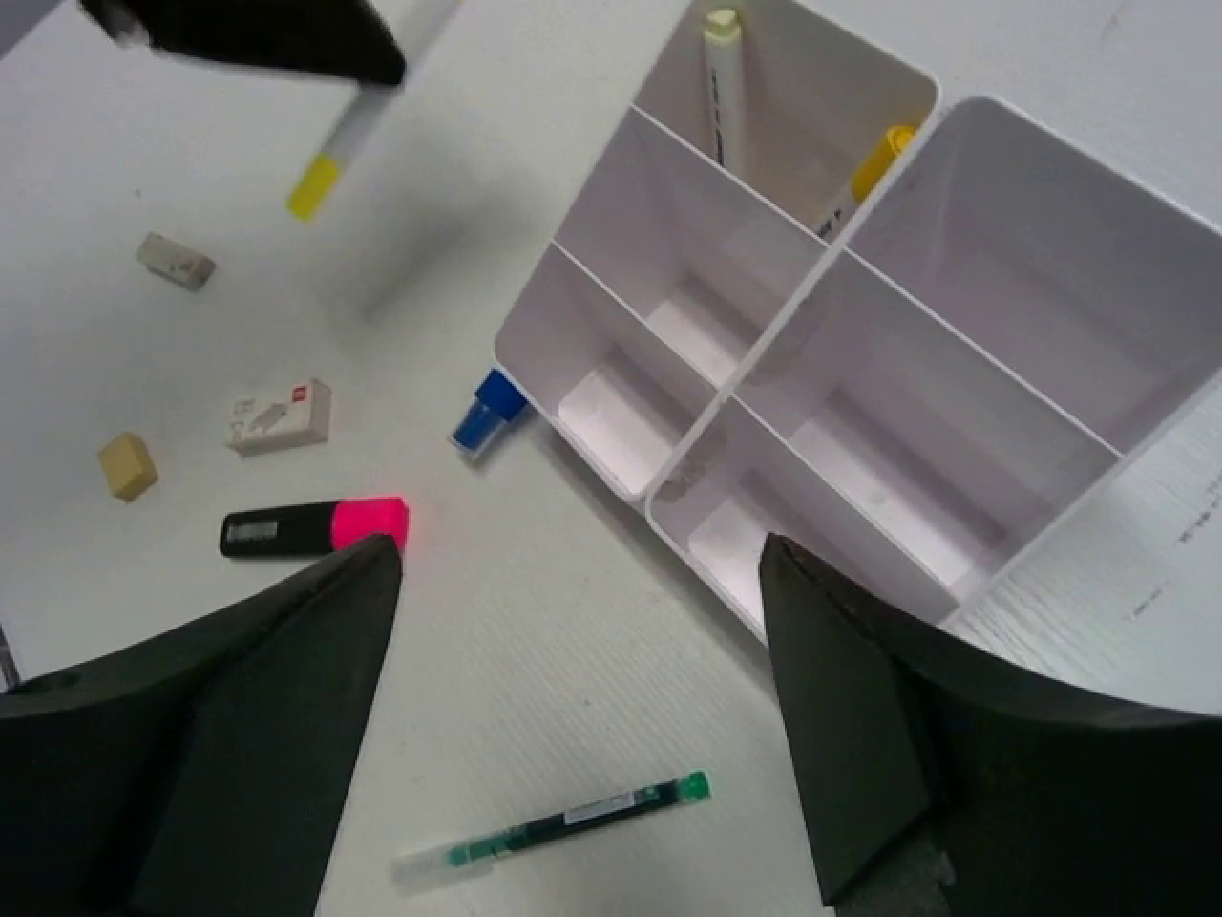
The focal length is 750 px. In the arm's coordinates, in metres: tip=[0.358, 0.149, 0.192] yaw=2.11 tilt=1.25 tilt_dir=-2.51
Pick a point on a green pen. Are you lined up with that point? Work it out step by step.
Green pen: at (434, 868)
Spot straight below the gripper: (709, 651)
Gap right in the image ≈ -0.120 m
Gap up in the image ≈ -0.088 m
Image right, in the arm's axes = (cos(yaw), sin(yaw)) = (cos(2.11), sin(2.11)) = (-0.513, 0.858)
Image up, in the arm's axes = (-sin(yaw), cos(yaw)) = (-0.858, -0.513)
Move = gap right · image right + gap up · image up = -0.120 · (-0.513, 0.858) + (-0.088) · (-0.858, -0.513) = (0.137, -0.058) m
Target = tip + move = (0.358, 0.149) + (0.137, -0.058) = (0.495, 0.091) m
Distance to move = √(0.137² + (-0.058)²) = 0.149 m
Lined up (within 0.02 m)? 0.149 ≥ 0.02, so no
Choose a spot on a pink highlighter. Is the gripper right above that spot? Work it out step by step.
Pink highlighter: at (312, 530)
Spot straight below the gripper: (709, 651)
Gap right in the image ≈ -0.191 m
Gap up in the image ≈ 0.061 m
Image right, in the arm's axes = (cos(yaw), sin(yaw)) = (cos(2.11), sin(2.11)) = (-0.513, 0.858)
Image up, in the arm's axes = (-sin(yaw), cos(yaw)) = (-0.858, -0.513)
Move = gap right · image right + gap up · image up = -0.191 · (-0.513, 0.858) + 0.061 · (-0.858, -0.513) = (0.046, -0.195) m
Target = tip + move = (0.358, 0.149) + (0.046, -0.195) = (0.404, -0.046) m
Distance to move = √(0.046² + (-0.195)²) = 0.200 m
Lined up (within 0.02 m)? 0.200 ≥ 0.02, so no
